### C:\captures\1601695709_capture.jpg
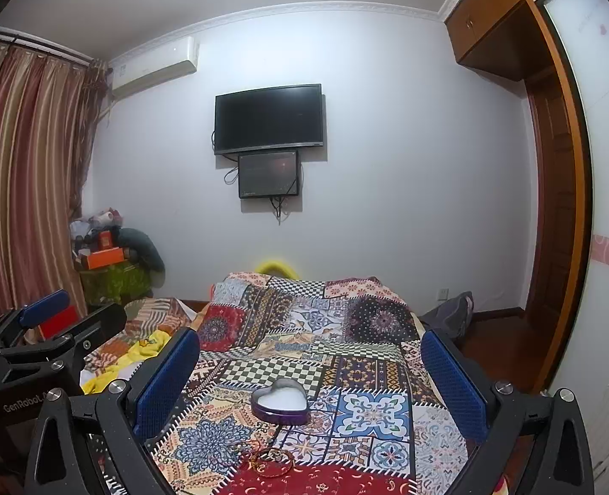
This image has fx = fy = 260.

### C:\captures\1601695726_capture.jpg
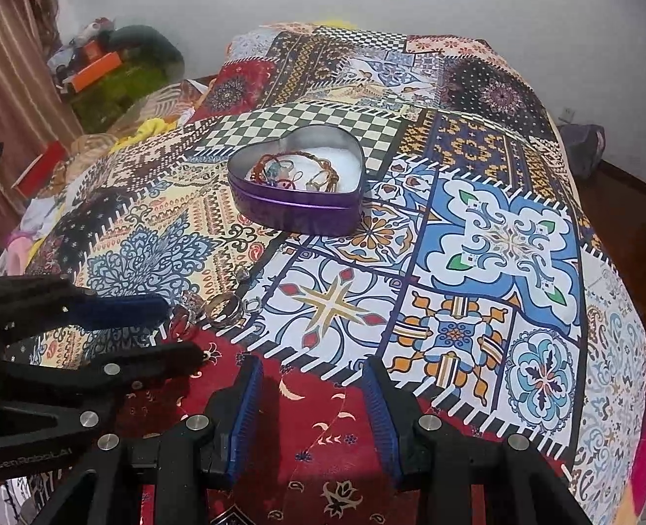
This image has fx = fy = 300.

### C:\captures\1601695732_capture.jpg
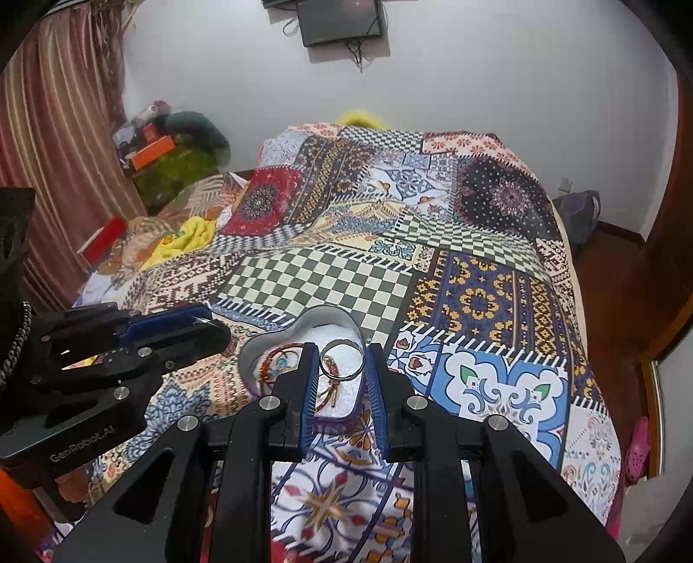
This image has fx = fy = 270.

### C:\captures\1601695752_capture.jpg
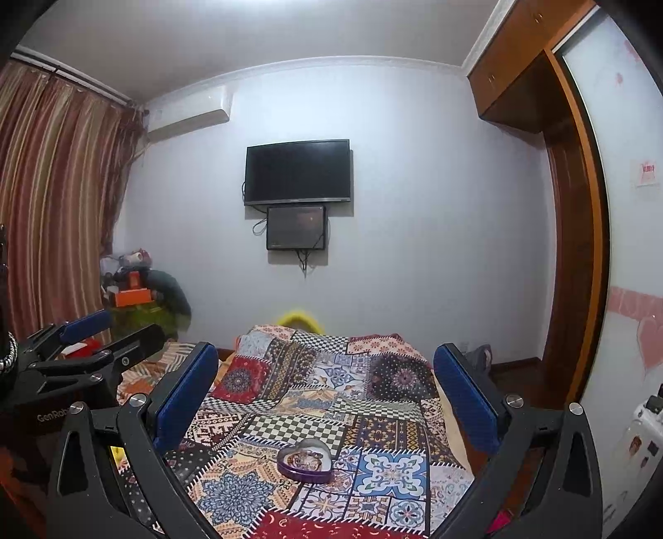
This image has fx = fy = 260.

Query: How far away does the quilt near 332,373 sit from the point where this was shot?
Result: 0.86 m
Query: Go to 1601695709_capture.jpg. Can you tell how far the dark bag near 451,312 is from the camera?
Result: 1.45 m
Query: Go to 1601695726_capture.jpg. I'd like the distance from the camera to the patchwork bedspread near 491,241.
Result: 0.19 m
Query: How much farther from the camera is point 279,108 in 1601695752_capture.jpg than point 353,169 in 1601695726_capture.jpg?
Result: 1.45 m
